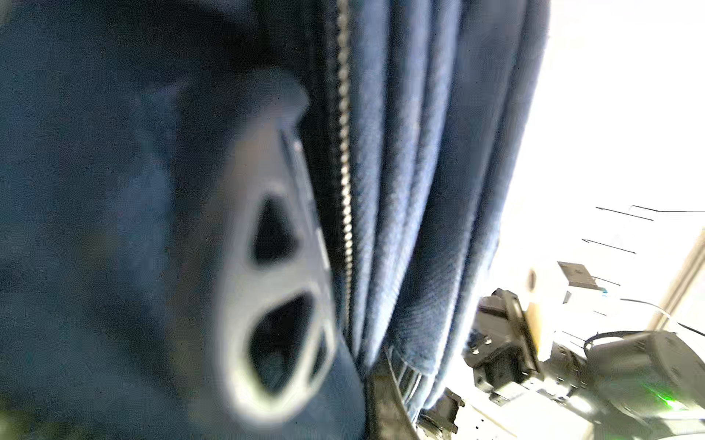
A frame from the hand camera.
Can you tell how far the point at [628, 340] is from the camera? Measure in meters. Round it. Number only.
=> 0.22
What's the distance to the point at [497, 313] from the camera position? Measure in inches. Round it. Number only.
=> 10
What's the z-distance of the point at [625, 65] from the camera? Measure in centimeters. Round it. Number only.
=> 52
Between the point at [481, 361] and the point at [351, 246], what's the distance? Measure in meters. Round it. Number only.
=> 0.28
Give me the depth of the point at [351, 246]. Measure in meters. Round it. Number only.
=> 0.07
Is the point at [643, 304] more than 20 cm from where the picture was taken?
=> Yes.
